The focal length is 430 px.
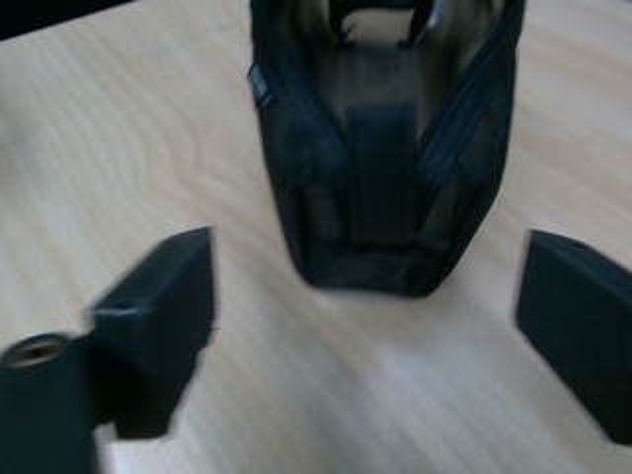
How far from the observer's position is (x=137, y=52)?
0.951 feet

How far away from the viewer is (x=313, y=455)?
138 millimetres

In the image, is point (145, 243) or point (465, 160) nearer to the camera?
point (465, 160)

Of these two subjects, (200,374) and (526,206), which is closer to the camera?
(200,374)

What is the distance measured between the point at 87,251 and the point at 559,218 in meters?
0.213

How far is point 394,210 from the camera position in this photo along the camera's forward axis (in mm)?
129

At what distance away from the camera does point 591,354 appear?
0.074 m

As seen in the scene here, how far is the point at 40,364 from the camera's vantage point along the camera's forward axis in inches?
2.44

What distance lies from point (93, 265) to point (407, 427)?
142 millimetres

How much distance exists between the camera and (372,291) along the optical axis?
173 mm

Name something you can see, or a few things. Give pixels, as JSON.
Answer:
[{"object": "black mesh pouch", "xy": [386, 149]}]

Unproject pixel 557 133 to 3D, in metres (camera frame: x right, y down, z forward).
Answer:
(0.134, -0.057, 0.233)

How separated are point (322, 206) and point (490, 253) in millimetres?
90

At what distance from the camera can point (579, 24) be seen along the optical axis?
0.308 metres

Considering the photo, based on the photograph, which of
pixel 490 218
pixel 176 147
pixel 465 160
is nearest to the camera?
pixel 465 160

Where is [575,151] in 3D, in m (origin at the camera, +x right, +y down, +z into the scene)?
(0.138, -0.046, 0.224)

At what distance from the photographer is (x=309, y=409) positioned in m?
0.146

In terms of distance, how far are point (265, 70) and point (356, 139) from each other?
47 millimetres
